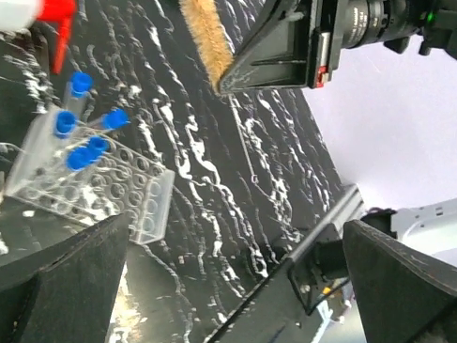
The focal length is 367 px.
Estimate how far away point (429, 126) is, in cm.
75.8
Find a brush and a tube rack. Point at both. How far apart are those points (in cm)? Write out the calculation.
Brush: pixel (208, 28), depth ≈ 28.2 cm
Tube rack: pixel (95, 190), depth ≈ 34.5 cm
Gap in the image plane ≈ 16.9 cm
Depth gap = 34.5 - 28.2 = 6.3 cm
Distance = √(gap in the image plane² + depth gap²) = √(16.9² + 6.3²) = 18.0 cm
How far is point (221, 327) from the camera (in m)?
0.420
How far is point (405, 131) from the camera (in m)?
0.785
